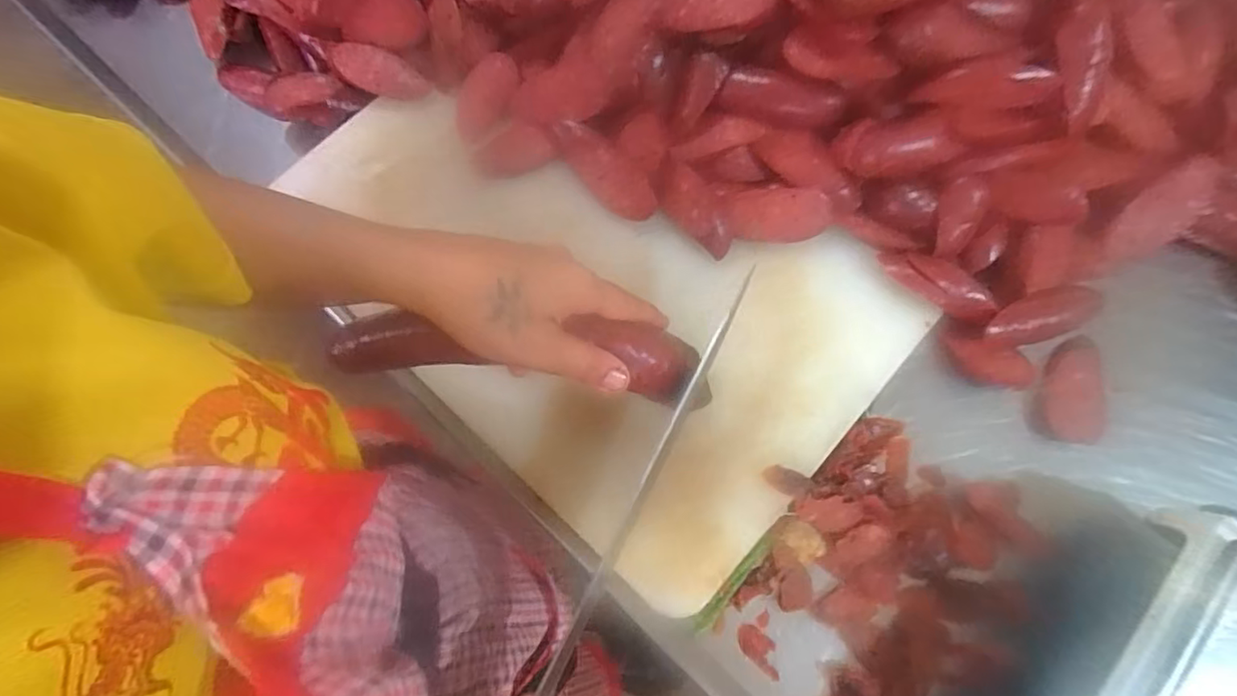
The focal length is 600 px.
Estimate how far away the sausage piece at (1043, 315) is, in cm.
41.9
